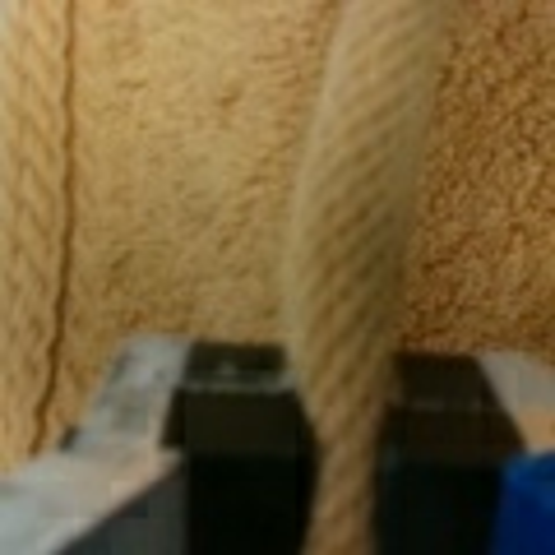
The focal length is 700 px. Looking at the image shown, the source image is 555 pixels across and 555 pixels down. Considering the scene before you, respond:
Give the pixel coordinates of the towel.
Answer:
(191, 173)

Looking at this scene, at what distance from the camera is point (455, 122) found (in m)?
0.098

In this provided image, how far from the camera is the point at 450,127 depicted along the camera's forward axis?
0.098 m
